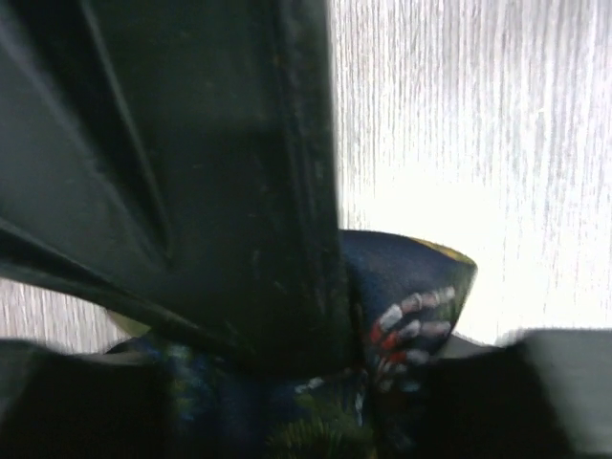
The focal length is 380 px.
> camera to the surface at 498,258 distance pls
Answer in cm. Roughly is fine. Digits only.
16
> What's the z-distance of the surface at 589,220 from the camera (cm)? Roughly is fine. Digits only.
16
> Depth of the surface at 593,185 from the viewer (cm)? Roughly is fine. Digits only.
16
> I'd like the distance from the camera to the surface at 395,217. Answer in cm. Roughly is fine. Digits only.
16
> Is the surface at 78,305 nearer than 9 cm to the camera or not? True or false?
false
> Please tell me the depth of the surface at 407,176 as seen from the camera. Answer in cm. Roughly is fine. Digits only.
16
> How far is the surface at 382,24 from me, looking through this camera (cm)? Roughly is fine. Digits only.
15
